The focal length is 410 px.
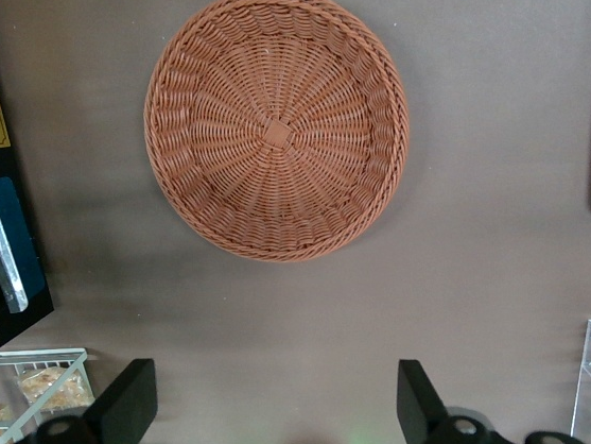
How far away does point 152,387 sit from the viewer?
14.7 cm

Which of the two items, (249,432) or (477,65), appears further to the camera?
(249,432)

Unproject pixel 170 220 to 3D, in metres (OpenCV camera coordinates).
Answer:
(-0.167, -0.002, 0.556)

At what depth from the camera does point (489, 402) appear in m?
0.590

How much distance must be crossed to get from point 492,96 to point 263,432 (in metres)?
0.587

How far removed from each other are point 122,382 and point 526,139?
0.498 meters

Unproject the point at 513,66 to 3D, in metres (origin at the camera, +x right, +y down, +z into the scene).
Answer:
(0.244, -0.174, 0.454)

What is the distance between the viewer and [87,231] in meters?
0.575

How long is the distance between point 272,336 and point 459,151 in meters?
0.357

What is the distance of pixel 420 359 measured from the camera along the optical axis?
0.580 m

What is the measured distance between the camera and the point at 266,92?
1.586ft

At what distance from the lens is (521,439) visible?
604mm

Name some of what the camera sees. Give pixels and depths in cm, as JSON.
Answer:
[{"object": "empty basket", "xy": [276, 122], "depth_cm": 49.1}]

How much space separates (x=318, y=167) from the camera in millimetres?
501

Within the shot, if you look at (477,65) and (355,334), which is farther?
(355,334)

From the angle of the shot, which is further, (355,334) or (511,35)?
(355,334)

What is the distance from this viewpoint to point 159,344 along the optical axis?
2.036ft

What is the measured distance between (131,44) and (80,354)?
0.456 metres
